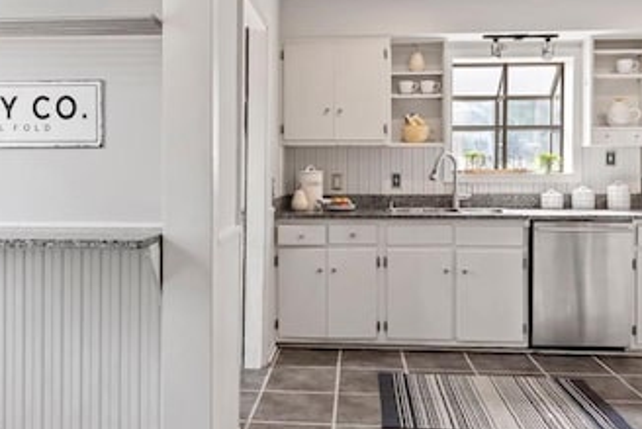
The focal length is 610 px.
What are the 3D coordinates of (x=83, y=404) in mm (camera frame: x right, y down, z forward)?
(-970, 767, 2548)

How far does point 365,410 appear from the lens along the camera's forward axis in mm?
3169

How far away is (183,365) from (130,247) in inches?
20.0

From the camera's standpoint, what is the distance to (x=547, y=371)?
3.82 m

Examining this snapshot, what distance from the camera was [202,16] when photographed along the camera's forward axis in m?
2.24

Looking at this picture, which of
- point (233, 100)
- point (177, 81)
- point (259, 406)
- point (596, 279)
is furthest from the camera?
point (596, 279)

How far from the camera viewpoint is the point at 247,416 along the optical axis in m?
3.08

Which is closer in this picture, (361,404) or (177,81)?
(177,81)

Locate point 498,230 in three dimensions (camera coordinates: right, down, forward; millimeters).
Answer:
(1180, 97, 4129)

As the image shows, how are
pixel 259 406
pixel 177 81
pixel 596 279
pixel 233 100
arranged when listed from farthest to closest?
1. pixel 596 279
2. pixel 259 406
3. pixel 233 100
4. pixel 177 81

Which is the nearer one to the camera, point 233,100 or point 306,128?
point 233,100

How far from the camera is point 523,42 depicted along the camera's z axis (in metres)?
4.58

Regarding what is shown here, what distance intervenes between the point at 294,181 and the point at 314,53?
3.22 ft

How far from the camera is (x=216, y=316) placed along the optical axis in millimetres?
2390

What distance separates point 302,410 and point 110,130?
1.67 m

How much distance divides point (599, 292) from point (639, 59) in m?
1.82

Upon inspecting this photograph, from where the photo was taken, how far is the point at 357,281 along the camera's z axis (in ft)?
13.7

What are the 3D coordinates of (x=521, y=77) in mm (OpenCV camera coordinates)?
(1586, -1092, 4823)

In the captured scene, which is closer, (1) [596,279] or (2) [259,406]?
(2) [259,406]

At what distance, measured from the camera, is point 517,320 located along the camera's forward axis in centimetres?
415

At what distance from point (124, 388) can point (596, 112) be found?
3.80 meters

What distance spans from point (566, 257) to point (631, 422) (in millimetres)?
1282

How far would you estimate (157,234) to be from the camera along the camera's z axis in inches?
90.1
